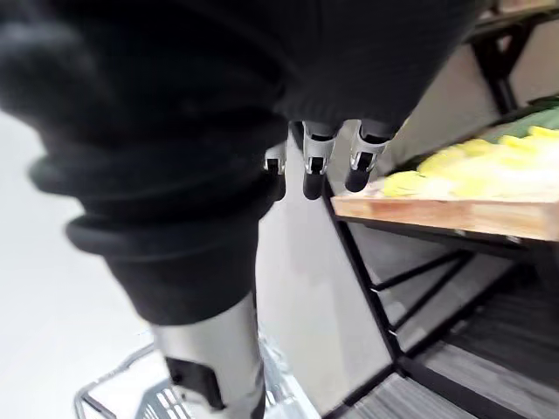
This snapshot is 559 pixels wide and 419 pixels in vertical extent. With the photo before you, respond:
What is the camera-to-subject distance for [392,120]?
89mm

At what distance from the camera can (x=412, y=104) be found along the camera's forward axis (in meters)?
0.083

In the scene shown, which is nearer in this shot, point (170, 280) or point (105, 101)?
point (105, 101)

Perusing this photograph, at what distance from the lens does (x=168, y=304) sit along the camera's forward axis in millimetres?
73

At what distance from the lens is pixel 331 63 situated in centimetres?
6.2

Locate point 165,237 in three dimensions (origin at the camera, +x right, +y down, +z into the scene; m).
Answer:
(-0.025, 0.004, 0.062)

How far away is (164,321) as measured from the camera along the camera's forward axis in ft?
0.254

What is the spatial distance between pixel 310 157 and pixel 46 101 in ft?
0.494

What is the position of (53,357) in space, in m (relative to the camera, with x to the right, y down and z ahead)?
(-0.547, 0.345, 0.652)

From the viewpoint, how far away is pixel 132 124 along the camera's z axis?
0.049m

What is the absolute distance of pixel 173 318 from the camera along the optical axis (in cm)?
7.6

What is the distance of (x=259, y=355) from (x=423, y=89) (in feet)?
0.359

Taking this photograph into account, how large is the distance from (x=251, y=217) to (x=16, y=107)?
52 millimetres

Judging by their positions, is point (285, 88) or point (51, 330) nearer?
point (285, 88)

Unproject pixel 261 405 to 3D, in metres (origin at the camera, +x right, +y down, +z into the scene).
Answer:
(-0.005, 0.077, 0.110)

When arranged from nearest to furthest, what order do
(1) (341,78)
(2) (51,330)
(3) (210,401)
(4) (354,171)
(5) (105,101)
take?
(5) (105,101)
(1) (341,78)
(3) (210,401)
(4) (354,171)
(2) (51,330)

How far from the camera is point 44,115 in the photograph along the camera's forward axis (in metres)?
0.047

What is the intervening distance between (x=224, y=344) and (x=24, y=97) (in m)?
0.077

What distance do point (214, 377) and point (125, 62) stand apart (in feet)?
0.313

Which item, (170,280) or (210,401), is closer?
(170,280)

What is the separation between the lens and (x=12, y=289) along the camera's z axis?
62.9cm

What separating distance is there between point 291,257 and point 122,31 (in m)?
0.756

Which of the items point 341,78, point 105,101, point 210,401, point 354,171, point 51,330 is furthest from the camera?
point 51,330
